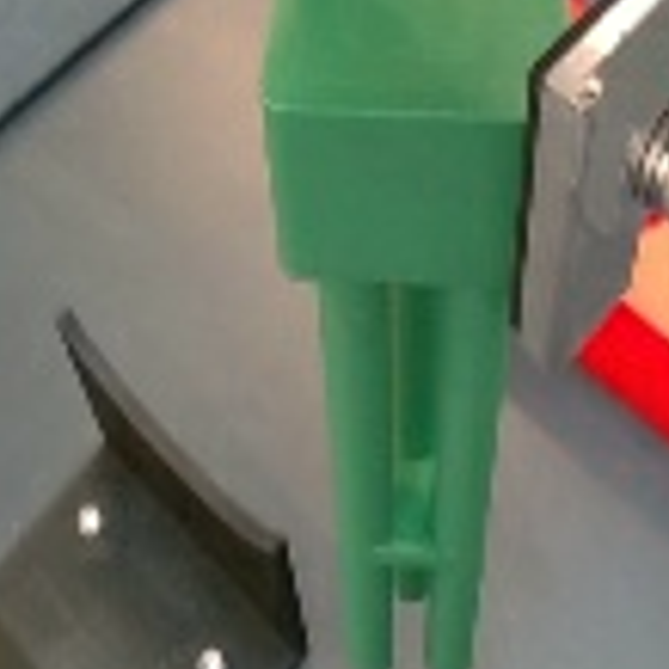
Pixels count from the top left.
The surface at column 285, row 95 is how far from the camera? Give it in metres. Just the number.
0.121

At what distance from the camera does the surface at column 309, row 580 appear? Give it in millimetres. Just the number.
402

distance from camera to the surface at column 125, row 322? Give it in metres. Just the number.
0.472

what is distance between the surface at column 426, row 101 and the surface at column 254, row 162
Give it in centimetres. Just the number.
39.9

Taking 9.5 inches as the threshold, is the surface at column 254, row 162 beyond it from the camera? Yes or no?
Yes

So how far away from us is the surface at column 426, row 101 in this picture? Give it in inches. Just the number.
4.7

